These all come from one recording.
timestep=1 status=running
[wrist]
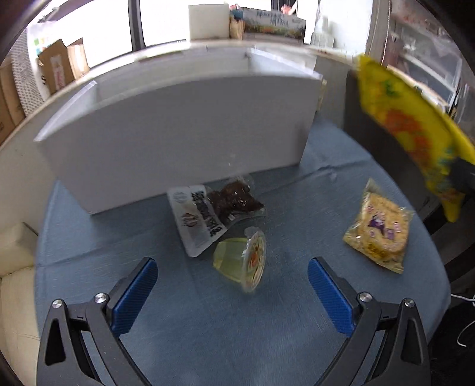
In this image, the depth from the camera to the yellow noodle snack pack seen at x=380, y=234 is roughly 146 mm.
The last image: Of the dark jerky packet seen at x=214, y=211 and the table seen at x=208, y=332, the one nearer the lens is the table.
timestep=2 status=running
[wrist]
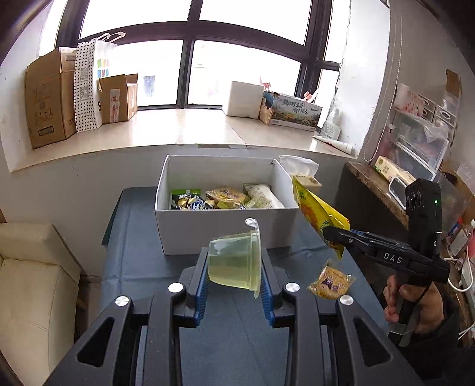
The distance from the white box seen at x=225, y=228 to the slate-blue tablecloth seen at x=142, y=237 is 194 mm.
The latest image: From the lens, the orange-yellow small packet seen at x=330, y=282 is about 317 mm away.
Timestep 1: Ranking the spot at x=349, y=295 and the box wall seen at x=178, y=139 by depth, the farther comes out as the box wall seen at x=178, y=139.
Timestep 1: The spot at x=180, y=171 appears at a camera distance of 178 mm.
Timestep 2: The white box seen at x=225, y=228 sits 320 mm from the camera.
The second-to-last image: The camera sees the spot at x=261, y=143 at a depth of 181 mm.
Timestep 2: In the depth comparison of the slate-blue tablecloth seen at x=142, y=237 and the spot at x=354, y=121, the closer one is the slate-blue tablecloth seen at x=142, y=237.
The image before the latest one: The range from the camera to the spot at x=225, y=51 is 237 mm.
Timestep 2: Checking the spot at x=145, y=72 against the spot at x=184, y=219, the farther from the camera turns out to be the spot at x=145, y=72.
